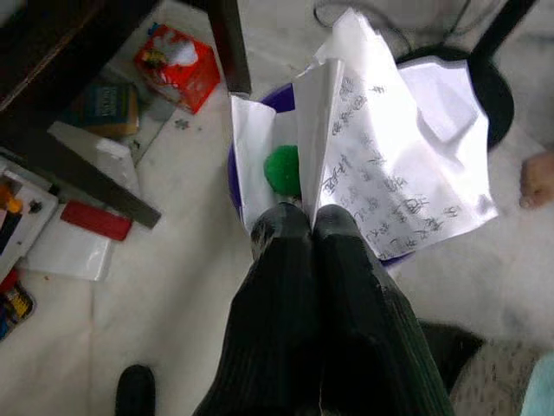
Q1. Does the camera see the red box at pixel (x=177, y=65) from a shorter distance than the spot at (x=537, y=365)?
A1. No.

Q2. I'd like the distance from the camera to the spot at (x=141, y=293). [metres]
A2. 0.725 m.

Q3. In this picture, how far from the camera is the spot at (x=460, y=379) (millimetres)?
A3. 477 mm.

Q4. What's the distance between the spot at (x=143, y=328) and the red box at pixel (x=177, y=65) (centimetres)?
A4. 53.8 cm.

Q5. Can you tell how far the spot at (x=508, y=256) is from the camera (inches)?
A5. 28.6 in.

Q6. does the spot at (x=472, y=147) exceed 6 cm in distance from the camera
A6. Yes.

